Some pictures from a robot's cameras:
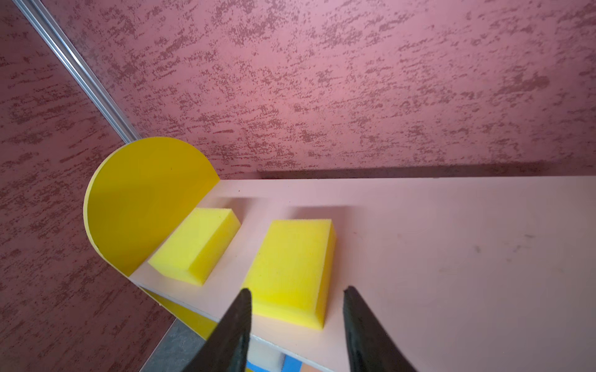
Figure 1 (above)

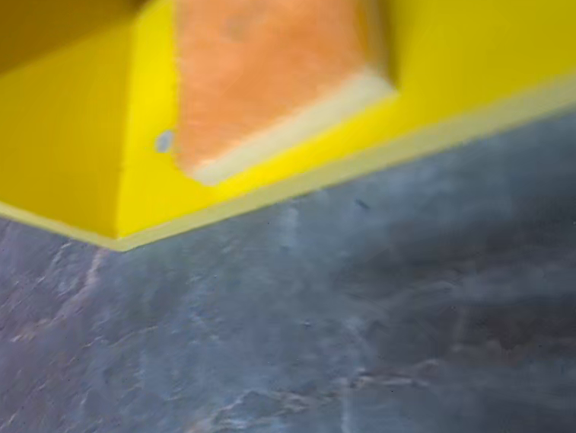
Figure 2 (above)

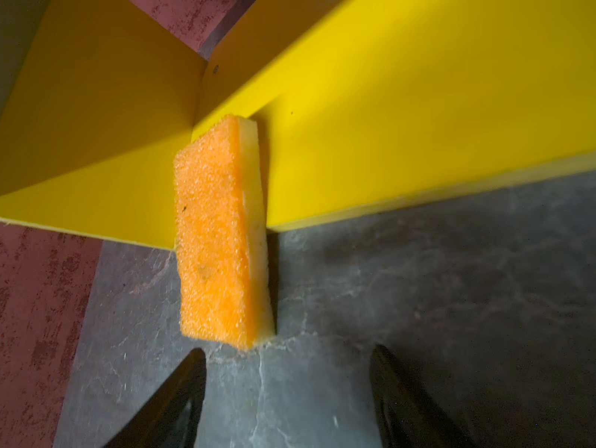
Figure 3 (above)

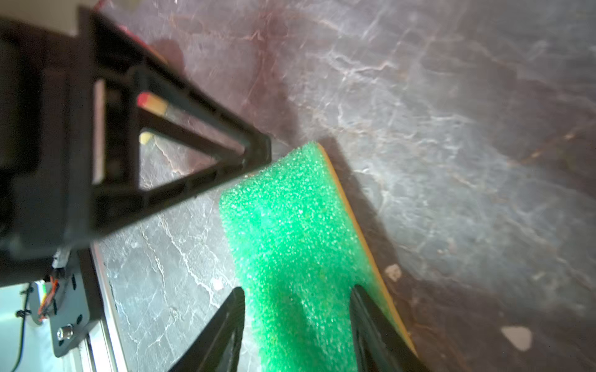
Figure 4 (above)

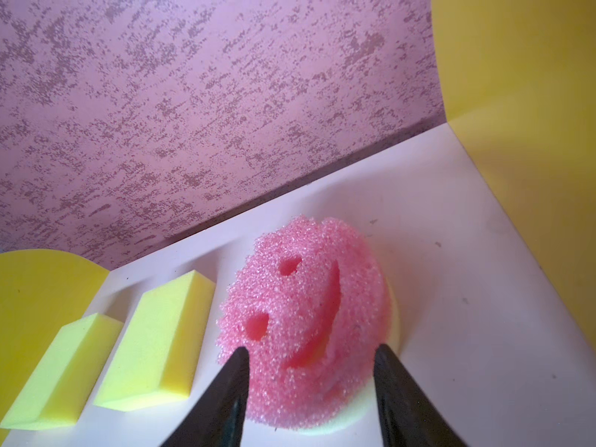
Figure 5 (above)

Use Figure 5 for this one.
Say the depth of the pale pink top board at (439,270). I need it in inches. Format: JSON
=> {"result_in": 5.4}
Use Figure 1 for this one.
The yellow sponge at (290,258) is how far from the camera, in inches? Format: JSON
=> {"result_in": 7.6}
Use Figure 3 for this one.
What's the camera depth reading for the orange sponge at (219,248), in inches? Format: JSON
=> {"result_in": 5.4}
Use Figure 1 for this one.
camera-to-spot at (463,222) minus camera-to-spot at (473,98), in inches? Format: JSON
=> {"result_in": -2.7}
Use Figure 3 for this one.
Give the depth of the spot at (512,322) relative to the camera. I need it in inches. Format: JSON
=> {"result_in": 3.1}
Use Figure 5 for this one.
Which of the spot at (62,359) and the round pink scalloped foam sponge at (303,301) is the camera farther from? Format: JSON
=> {"result": "spot at (62,359)"}
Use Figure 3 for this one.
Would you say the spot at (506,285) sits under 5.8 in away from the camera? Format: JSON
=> {"result": true}
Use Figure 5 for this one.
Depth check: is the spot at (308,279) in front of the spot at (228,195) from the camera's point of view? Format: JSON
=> {"result": true}
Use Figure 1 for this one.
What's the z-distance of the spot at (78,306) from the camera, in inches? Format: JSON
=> {"result_in": 21.0}
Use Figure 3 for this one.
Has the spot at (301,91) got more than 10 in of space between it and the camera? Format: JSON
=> {"result": false}
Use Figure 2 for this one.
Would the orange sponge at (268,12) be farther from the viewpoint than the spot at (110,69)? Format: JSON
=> {"result": false}
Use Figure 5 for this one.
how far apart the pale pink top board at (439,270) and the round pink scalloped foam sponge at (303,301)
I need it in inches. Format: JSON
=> {"result_in": 3.0}
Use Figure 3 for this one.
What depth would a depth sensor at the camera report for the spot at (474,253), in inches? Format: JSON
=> {"result_in": 3.5}
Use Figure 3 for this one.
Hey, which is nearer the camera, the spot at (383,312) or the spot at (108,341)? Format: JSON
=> {"result": "spot at (383,312)"}
